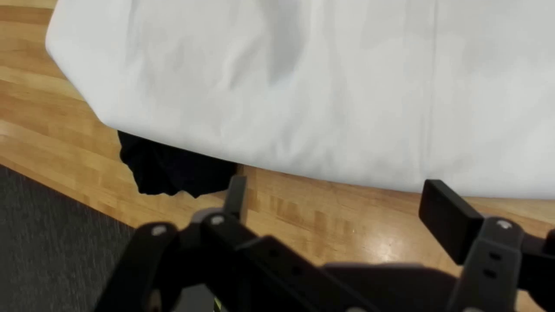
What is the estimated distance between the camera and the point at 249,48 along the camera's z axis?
0.308 m

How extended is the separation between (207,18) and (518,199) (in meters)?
0.321

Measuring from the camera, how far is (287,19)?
0.983ft

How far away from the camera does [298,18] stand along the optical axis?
0.302 metres

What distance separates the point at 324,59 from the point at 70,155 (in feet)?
1.513

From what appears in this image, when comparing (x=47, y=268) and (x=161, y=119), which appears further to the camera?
(x=47, y=268)

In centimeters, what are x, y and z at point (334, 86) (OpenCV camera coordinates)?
(5.2, -6.4, 29.0)

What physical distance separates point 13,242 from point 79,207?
1116 millimetres

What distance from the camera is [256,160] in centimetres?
30.1

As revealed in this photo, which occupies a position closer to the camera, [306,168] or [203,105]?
[306,168]

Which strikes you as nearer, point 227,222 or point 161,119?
point 227,222

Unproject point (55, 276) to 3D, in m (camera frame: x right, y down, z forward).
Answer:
(-1.744, 0.948, 2.492)

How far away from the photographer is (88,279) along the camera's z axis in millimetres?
2276

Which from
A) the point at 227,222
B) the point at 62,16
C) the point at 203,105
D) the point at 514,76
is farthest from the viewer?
the point at 62,16

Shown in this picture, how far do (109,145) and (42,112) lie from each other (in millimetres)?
169

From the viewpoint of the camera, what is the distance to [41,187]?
7.849 ft

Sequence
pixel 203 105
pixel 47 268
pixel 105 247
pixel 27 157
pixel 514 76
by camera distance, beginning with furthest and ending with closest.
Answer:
1. pixel 47 268
2. pixel 105 247
3. pixel 27 157
4. pixel 203 105
5. pixel 514 76

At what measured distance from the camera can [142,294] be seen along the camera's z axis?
3.11 inches

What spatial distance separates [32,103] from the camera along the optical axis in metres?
0.551

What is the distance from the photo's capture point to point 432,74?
0.862ft

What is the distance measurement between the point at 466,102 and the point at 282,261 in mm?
235

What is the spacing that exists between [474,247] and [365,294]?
39 millimetres

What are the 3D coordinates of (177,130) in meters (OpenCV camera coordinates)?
(-0.100, -0.025, 0.314)
